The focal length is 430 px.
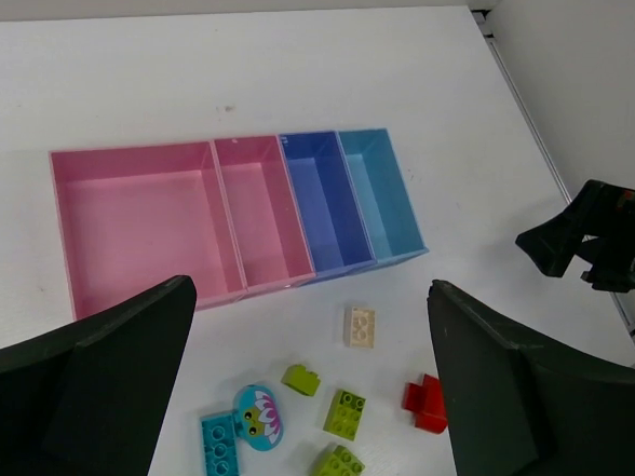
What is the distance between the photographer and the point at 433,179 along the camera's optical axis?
0.634 m

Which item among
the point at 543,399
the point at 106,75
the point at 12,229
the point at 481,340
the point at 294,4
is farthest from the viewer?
the point at 294,4

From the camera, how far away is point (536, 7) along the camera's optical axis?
75.4 centimetres

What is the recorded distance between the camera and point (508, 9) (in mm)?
800

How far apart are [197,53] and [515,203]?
530 millimetres

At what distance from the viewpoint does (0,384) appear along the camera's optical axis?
0.063 m

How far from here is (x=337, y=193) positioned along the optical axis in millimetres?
522

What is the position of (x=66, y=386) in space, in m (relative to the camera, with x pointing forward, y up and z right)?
(0.078, -0.028, -0.047)

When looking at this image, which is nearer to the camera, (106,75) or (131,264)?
(131,264)

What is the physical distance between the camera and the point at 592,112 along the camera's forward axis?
0.715 meters

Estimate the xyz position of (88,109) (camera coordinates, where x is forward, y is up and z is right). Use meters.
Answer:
(0.478, 0.145, -0.258)

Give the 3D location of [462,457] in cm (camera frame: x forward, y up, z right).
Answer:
(10.8, -5.7, 3.8)

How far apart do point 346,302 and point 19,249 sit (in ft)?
1.153

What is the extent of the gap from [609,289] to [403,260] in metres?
0.217

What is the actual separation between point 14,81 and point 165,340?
0.480 m

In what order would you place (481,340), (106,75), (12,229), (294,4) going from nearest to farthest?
1. (481,340)
2. (12,229)
3. (106,75)
4. (294,4)

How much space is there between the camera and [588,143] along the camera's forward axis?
2.409 ft

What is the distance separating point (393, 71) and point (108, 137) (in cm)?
43.0

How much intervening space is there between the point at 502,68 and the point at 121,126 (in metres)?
0.685

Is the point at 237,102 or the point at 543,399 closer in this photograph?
the point at 543,399

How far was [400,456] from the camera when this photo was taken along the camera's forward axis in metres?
0.493

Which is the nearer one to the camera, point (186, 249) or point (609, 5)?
point (186, 249)

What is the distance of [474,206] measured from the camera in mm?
648
